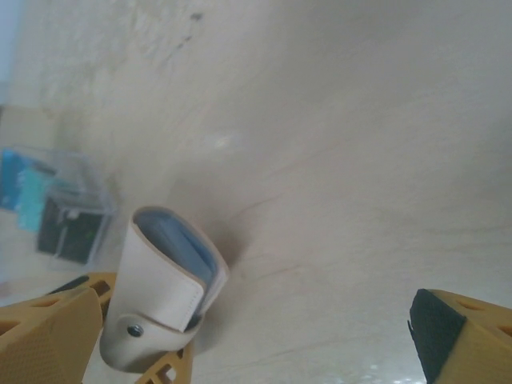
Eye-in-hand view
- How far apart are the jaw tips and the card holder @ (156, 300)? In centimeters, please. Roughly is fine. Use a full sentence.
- The separation between the fingertips and the card holder @ (156, 300) measures 10 centimeters.
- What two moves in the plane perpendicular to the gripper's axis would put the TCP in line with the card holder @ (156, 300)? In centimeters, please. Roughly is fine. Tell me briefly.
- It's 6 centimeters to the left and 6 centimeters down.
